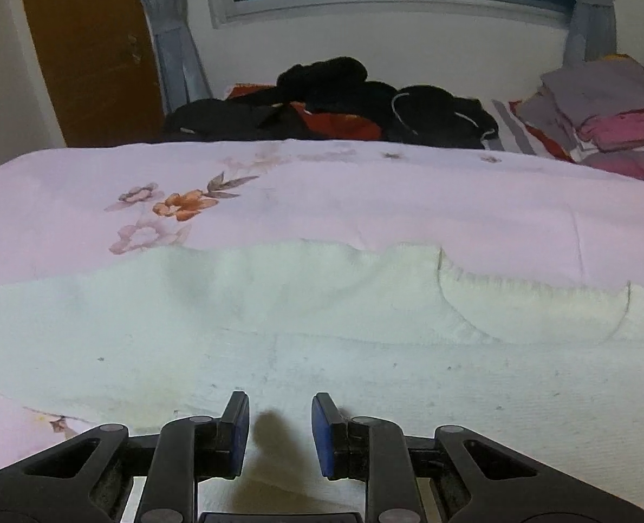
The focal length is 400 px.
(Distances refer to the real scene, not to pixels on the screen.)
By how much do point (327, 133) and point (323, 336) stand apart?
37.69 inches

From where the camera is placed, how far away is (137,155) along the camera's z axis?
1.601 feet

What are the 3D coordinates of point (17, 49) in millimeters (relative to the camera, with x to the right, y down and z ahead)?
(-1892, -1460, 1786)

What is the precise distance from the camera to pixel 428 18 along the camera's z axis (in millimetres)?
1551

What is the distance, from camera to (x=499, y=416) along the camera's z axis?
0.17 metres

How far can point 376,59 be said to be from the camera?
170.6cm

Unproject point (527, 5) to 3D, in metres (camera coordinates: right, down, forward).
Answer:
(0.963, -1.192, 1.404)

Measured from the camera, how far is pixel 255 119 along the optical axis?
1084mm

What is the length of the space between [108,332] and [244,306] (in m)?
0.09

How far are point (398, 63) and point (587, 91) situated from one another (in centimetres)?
86.3

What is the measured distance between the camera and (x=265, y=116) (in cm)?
109.8

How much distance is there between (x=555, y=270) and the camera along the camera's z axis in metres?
0.25

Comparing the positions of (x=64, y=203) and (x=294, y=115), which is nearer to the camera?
(x=64, y=203)

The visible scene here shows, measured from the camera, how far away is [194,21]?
5.585 feet

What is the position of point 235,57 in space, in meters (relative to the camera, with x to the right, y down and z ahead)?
(-0.403, -1.027, 1.802)

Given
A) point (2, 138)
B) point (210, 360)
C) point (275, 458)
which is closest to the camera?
point (275, 458)

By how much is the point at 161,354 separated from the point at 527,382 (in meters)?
0.20

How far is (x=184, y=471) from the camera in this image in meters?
0.07

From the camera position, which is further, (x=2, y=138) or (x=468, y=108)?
(x=2, y=138)

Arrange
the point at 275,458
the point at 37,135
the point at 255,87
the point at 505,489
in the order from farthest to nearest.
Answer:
the point at 37,135 > the point at 255,87 > the point at 275,458 > the point at 505,489

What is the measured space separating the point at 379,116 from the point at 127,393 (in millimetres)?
1113

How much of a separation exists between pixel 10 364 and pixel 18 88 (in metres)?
2.69

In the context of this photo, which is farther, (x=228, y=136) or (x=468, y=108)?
(x=468, y=108)
